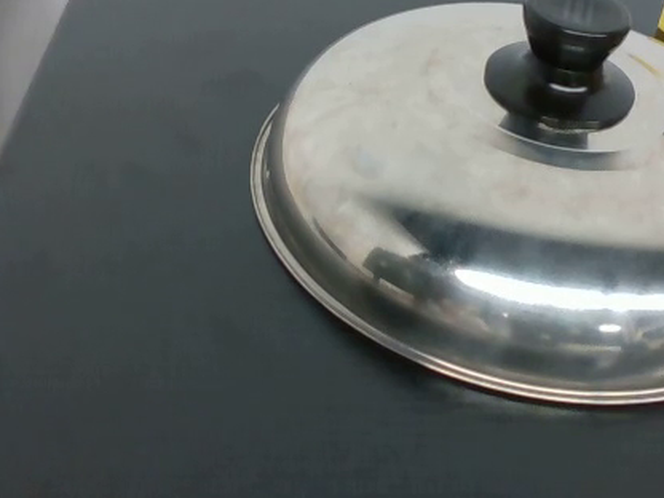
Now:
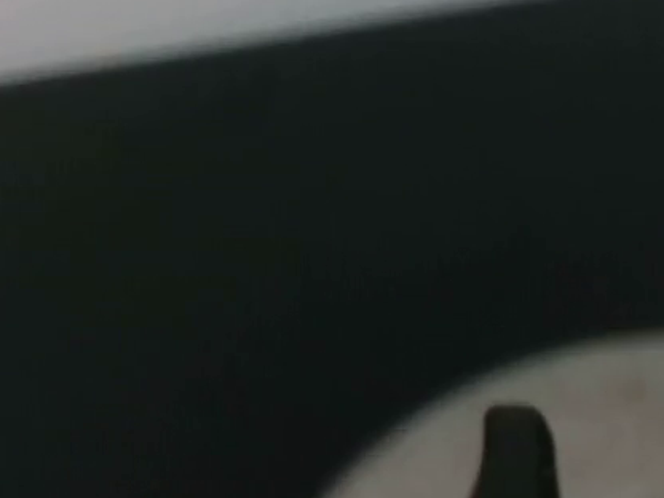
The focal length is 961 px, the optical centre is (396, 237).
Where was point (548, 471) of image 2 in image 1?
on the gripper
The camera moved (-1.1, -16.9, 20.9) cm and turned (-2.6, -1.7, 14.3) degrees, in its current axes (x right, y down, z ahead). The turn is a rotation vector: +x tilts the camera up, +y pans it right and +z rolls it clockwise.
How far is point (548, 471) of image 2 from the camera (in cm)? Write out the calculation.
Match in image 1: it moves with the camera, so can't triangulate
Depth: about 9.4 cm
